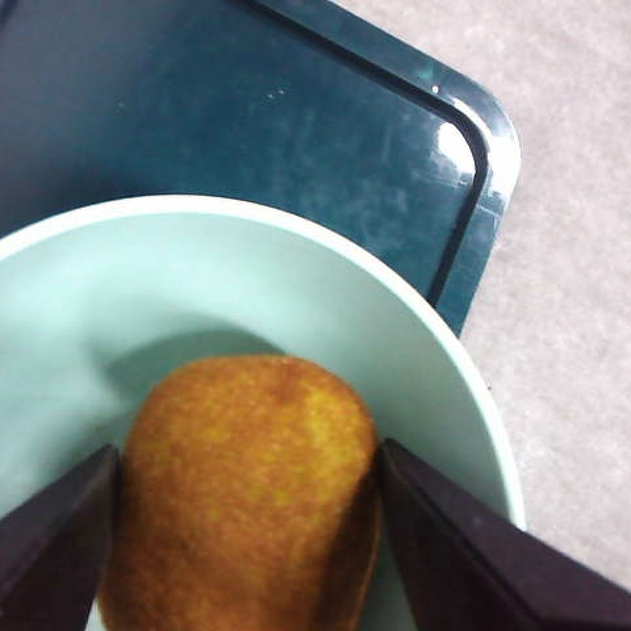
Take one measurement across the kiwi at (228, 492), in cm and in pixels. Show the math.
Actual size ≈ 4.8 cm
Edges: (120, 492), (376, 492)
Size in pixels = 376 − 120 = 256 px
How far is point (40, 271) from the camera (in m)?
0.111
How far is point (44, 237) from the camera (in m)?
0.103
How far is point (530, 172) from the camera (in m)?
0.194
